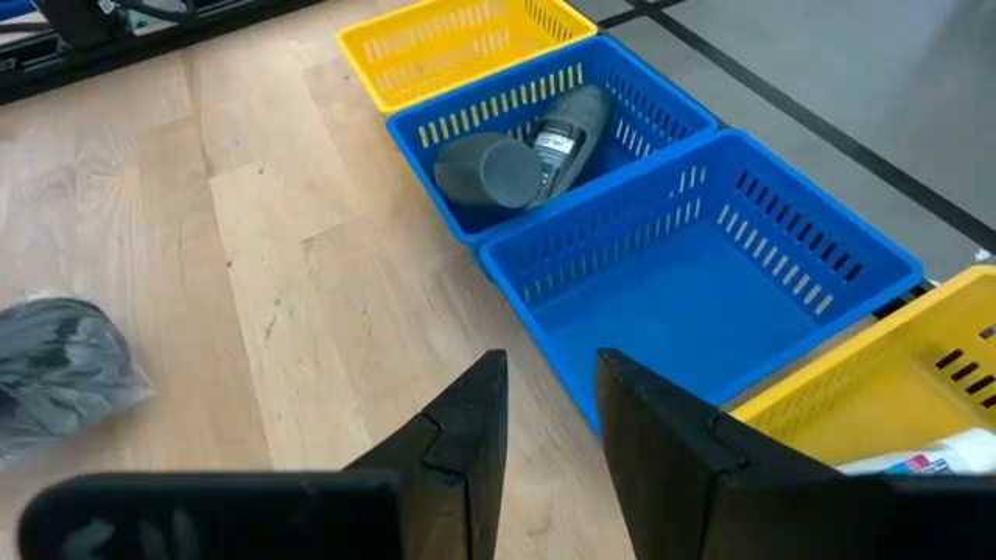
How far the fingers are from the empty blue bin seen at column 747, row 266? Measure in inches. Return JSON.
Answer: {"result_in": 8.3}
